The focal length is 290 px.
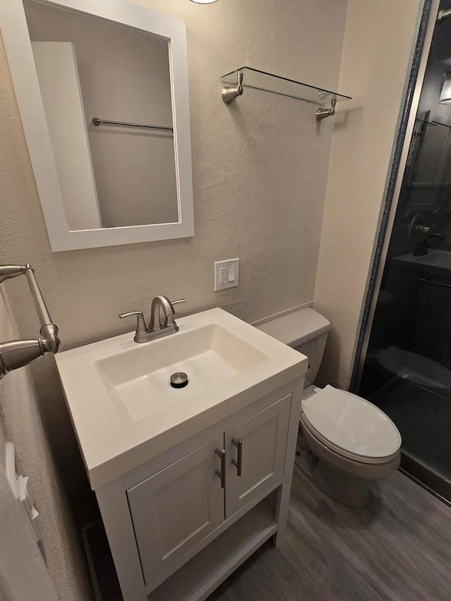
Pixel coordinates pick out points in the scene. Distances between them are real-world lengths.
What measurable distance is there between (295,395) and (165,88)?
3.56 feet

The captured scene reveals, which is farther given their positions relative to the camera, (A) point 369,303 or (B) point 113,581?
(A) point 369,303

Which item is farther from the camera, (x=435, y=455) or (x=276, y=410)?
(x=435, y=455)

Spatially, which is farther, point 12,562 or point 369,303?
point 369,303

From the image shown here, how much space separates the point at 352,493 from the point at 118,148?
5.62ft

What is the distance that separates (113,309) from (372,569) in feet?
4.62

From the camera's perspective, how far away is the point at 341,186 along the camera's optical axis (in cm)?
145

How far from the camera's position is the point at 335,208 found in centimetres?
150

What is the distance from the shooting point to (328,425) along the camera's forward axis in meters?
1.31

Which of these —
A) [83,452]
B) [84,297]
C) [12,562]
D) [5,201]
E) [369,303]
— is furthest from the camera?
[369,303]

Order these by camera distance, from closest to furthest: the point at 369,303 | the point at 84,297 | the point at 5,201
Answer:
the point at 5,201
the point at 84,297
the point at 369,303

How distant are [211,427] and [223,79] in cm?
115

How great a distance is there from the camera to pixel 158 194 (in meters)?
1.01

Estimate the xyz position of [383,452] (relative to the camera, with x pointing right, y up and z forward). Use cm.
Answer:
(63, -60, 118)

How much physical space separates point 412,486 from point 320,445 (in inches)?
25.6

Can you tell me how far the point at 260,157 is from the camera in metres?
1.21

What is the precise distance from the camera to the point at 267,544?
4.06 feet

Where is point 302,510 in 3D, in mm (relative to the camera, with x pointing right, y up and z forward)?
(356, -964, 1367)

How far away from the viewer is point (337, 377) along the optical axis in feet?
5.65

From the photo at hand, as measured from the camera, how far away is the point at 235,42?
101 cm

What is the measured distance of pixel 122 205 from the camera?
0.96 m

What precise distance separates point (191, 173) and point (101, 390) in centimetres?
78

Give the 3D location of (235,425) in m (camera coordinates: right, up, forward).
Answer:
(0.03, -0.35, 0.82)
